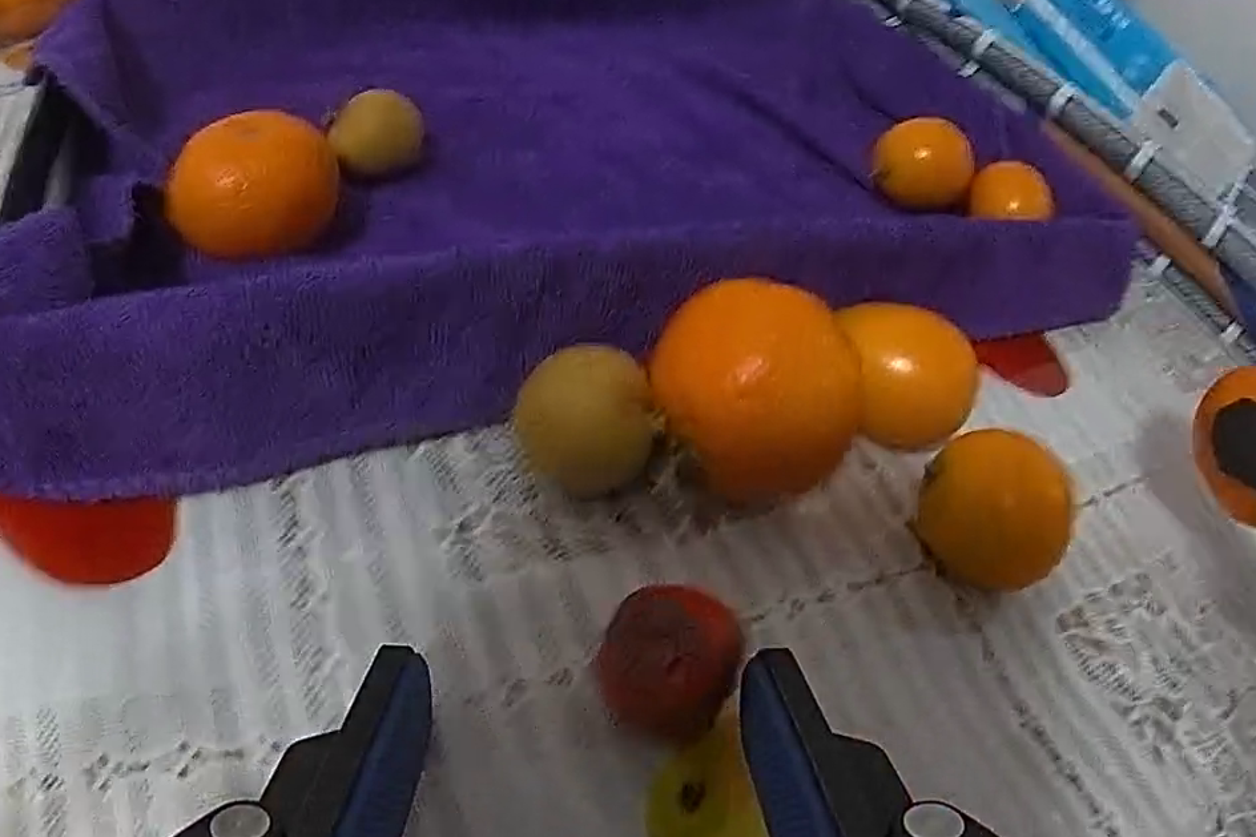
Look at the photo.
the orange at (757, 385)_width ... 3.7 centimetres.
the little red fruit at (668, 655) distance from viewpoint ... 12.0 centimetres.
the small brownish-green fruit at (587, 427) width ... 2.5 centimetres.
